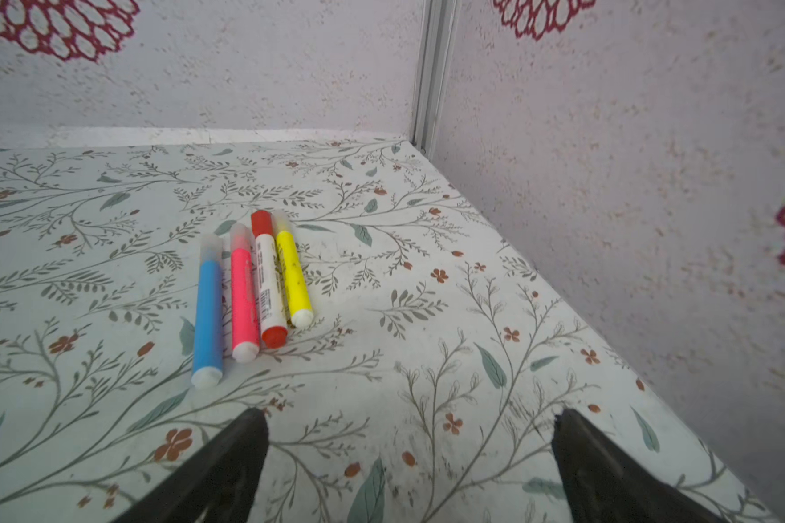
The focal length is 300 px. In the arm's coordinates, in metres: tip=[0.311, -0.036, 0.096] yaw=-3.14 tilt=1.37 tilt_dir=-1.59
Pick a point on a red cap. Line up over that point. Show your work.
Red cap: pixel (261, 223)
Going straight down, the gripper lands at: (392, 510)
Offset right in the image ≈ -0.132 m
Offset up in the image ≈ 0.193 m
Image right, in the arm's axes = (cos(yaw), sin(yaw)) = (cos(-3.14), sin(-3.14)) = (-1.000, -0.002)
Image up, in the arm's axes = (-sin(yaw), cos(yaw)) = (0.002, -1.000)
Move = offset right · image right + offset up · image up = -0.132 · (-1.000, -0.002) + 0.193 · (0.002, -1.000) = (0.132, -0.193) m
New position = tip + move = (0.311, -0.036) + (0.132, -0.193) = (0.443, -0.229) m
Distance to move = √(0.132² + (-0.193)²) = 0.234 m
Lined up before moving (within 0.02 m)? 0.234 ≥ 0.02, so no
